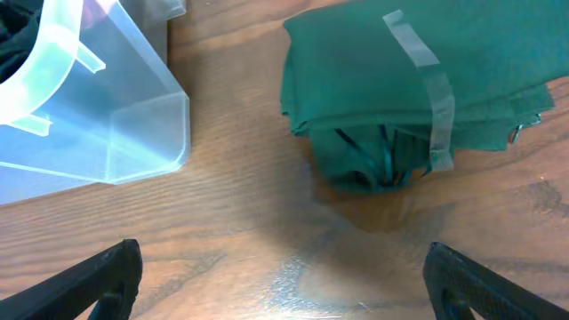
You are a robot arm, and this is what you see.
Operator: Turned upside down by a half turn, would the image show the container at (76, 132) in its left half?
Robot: No.
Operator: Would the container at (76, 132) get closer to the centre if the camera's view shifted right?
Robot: No.
